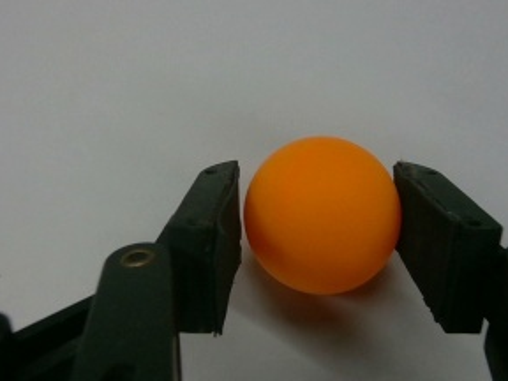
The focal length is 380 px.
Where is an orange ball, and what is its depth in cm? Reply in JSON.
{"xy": [323, 200], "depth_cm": 8.1}
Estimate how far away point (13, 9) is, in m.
0.164
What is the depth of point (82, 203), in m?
0.122
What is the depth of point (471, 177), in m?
0.128
